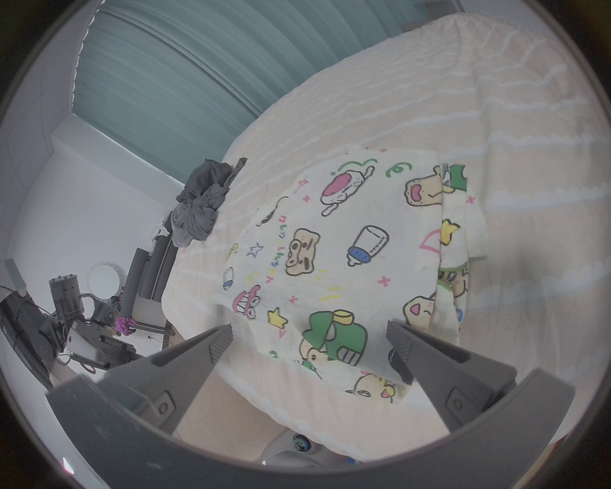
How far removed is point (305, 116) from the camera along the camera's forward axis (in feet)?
1.44

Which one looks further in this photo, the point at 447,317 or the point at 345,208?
the point at 345,208

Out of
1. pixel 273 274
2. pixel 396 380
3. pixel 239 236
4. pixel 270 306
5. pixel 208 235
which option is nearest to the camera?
pixel 396 380

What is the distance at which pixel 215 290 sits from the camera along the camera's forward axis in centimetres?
21.7

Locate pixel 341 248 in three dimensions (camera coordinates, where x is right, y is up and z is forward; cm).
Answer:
(3.1, -0.3, 13.9)

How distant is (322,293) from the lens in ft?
0.43

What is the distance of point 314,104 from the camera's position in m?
0.45

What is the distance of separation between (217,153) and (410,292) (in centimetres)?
215.5

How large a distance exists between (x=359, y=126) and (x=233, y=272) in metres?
0.32

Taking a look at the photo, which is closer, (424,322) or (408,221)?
(424,322)

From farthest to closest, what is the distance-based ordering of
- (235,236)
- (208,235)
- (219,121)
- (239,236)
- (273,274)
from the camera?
(219,121) → (208,235) → (235,236) → (239,236) → (273,274)

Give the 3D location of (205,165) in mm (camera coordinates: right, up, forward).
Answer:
(-462, 369, 647)

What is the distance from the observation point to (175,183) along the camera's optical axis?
191.0cm

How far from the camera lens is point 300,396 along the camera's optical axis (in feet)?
0.44

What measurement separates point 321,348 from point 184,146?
2318mm

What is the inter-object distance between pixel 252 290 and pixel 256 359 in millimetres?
100

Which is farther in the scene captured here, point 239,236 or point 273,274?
point 239,236

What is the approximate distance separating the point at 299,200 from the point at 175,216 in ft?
2.62

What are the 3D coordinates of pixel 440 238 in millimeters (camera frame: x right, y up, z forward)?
(93, 4, 94)

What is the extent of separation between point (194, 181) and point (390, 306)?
78.9 centimetres

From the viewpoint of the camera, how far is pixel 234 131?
54.95 inches

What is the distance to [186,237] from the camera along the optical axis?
66.2 cm

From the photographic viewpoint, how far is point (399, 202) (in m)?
0.11
